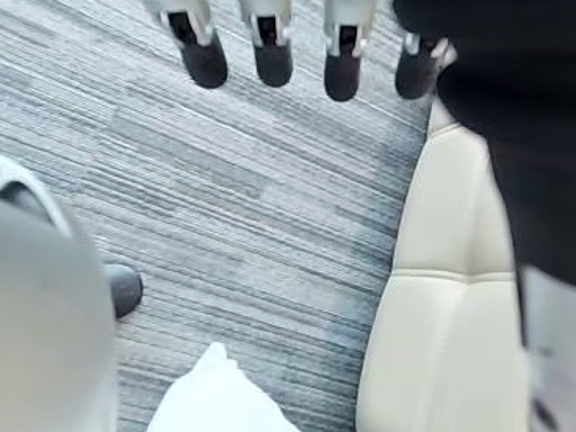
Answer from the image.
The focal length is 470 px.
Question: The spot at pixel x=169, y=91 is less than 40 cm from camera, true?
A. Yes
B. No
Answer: B

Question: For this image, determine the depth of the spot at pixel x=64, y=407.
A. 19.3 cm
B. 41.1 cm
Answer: A

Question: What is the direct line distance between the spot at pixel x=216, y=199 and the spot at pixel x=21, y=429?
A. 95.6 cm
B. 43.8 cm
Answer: B

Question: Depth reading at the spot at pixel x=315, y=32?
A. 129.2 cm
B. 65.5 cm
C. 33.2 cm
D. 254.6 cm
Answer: B

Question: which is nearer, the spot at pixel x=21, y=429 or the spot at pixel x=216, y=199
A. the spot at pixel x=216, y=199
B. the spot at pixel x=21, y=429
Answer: B

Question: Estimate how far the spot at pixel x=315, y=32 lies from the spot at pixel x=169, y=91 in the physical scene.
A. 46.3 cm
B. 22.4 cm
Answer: B

